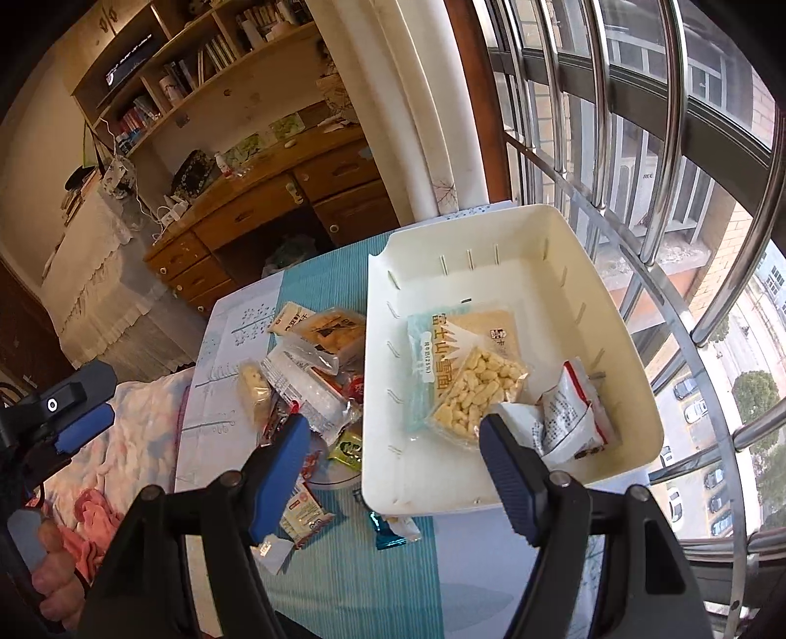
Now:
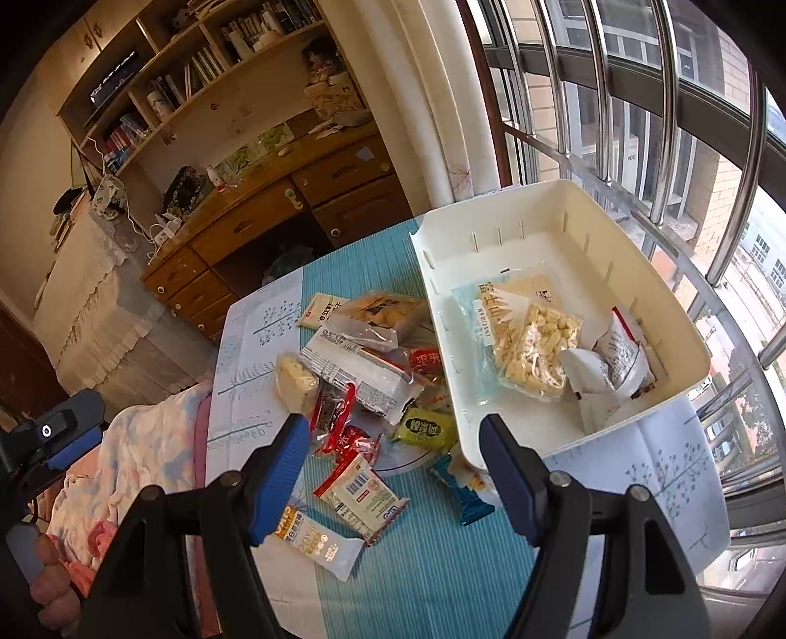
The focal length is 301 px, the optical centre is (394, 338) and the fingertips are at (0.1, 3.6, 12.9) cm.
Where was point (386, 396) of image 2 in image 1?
[323, 418]
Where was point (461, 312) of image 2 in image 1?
[409, 342]
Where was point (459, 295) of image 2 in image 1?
[414, 322]
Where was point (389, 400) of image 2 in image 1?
[326, 422]
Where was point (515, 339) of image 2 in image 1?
[452, 381]
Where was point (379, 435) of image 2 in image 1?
[318, 451]
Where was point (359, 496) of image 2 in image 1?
[291, 504]
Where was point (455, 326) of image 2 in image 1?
[403, 355]
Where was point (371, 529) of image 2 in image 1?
[299, 535]
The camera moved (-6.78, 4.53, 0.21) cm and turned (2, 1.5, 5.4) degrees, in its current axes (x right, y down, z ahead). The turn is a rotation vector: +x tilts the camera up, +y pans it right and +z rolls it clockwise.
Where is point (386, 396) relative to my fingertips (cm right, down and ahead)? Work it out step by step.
Match in image 1: (323, 418)
Lens distortion: small
With the camera's turn undone = (323, 418) rotated by (-2, -1.5, -5.4) degrees = (322, 437)
Disparity in x = 322 - 386 = -64 px
Pixels from centre = 322 - 394 = -72 px
Depth = (focal length * move right - pixels from centre * move ahead) / disparity = (301 * (-6.78) - (-72) * 0.21) / (-64) = (-2040.78 - (-15.12)) / (-64) = -2025.66 / (-64) = 31.7 cm
Right of the camera = (x - centre x) * depth / focal length = (386 - 394) * 31.7 / 301 = -0.8 cm
Down from the camera = (y - centre y) * depth / focal length = (396 - 338) * 31.7 / 301 = 6.1 cm
From the fingertips = (right, down, depth) - fingertips = (-0.8, 6.1, 31.7) - (0.1, 3.6, 12.9) = (-0.9, 2.5, 18.8) cm
If I closed now, would that point be between the fingertips? no
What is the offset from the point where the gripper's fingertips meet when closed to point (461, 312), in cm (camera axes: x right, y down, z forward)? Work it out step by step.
Match in image 1: (409, 342)
Lens distortion: small
With the camera's turn undone = (409, 342) rotated by (-2, -1.5, -5.4) degrees = (402, 351)
Disparity in x = 402 - 461 = -59 px
Pixels from centre = 402 - 394 = 8 px
Depth = (focal length * move right - pixels from centre * move ahead) / disparity = (301 * (-6.78) - 8 * 0.21) / (-59) = (-2040.78 - 1.68) / (-59) = -2042.46 / (-59) = 34.6 cm
Right of the camera ≈ 7.9 cm
Down from the camera ≈ -3.1 cm
From the fingertips = (right, down, depth) - fingertips = (7.9, -3.1, 34.6) - (0.1, 3.6, 12.9) = (7.8, -6.7, 21.7) cm
If I closed now, would that point be between the fingertips? no
